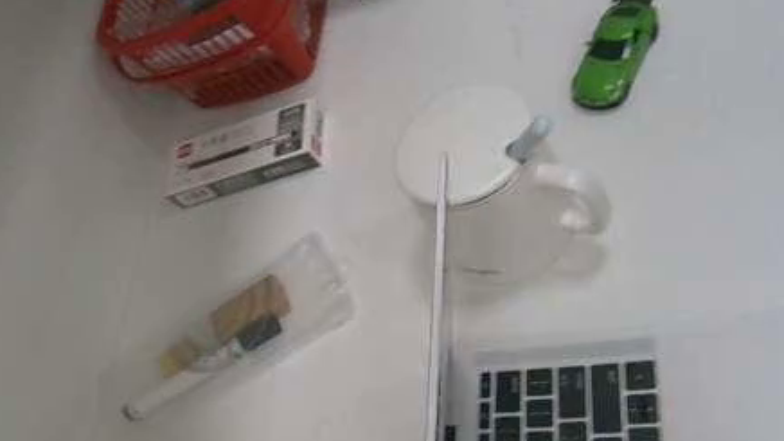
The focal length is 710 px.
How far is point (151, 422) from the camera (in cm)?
54.5
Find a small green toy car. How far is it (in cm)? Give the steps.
Location: (615, 51)
Opposite edges: (591, 40), (641, 64)
Size in the image = sqrt((641 - 591)^2 + (64 - 40)^2) = 55 px
True size ≈ 3.7 cm
Depth = focal length * true size / size in the image = 710 * 3.7 / 55 = 47.8 cm
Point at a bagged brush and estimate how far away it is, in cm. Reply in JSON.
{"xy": [236, 326], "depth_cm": 52.8}
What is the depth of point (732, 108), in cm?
43.8
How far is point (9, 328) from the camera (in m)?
0.51
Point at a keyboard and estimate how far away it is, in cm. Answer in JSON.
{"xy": [561, 434], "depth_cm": 39.2}
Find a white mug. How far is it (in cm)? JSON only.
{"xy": [479, 202], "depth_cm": 38.3}
